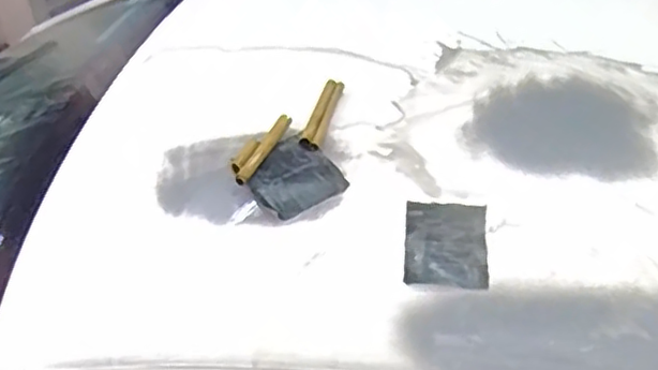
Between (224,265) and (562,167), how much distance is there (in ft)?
1.43

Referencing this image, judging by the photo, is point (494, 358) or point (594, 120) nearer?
point (494, 358)

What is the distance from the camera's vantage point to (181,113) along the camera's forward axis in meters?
1.01

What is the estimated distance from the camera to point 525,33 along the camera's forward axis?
3.601ft

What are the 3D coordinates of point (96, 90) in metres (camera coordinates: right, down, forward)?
(-0.399, -0.162, 1.202)

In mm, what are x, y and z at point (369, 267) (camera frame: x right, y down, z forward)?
(46, 94, 796)

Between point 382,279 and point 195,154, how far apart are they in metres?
0.33

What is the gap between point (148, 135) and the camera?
39.00 inches

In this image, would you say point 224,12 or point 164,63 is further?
point 224,12

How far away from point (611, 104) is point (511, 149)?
17.0 centimetres

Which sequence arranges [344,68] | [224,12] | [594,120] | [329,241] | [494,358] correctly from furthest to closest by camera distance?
[224,12] → [344,68] → [594,120] → [329,241] → [494,358]

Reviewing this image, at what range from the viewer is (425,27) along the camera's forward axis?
1.15 metres

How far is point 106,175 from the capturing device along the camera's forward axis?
3.068 ft

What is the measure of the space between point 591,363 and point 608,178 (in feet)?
0.86

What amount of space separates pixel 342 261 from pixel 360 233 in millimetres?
41

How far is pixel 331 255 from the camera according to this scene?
813 millimetres

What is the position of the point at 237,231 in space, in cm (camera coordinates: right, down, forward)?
(-11.1, 5.6, 84.8)

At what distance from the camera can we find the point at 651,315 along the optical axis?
0.72 meters

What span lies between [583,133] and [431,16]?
0.36m

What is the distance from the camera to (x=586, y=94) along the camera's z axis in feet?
3.17

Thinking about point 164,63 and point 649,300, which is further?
point 164,63

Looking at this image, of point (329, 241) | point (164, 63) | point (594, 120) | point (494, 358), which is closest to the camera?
point (494, 358)

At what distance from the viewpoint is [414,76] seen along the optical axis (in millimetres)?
1020
